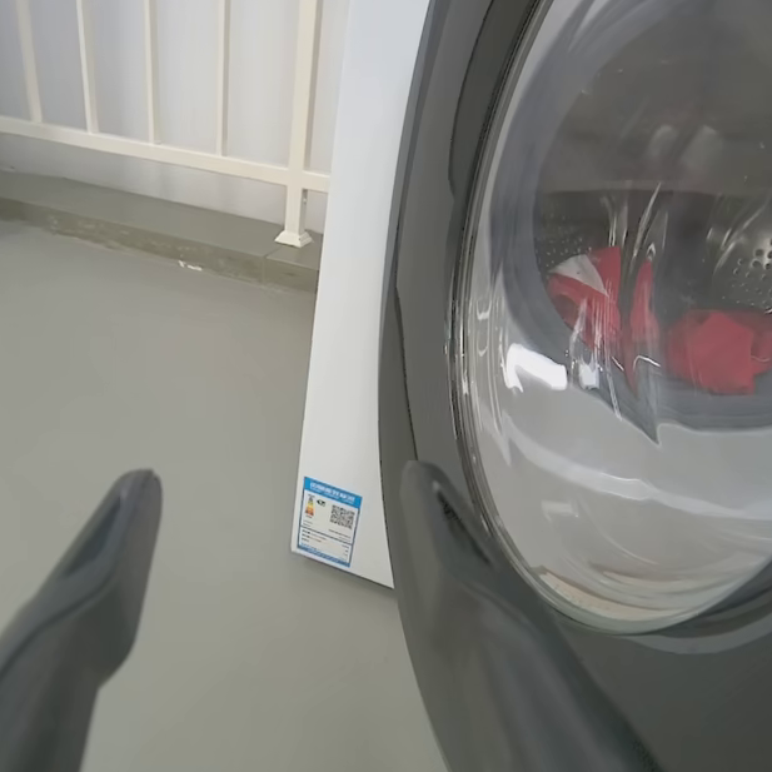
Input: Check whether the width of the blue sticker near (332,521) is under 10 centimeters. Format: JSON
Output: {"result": true}
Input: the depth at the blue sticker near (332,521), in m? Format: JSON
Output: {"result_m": 0.612}
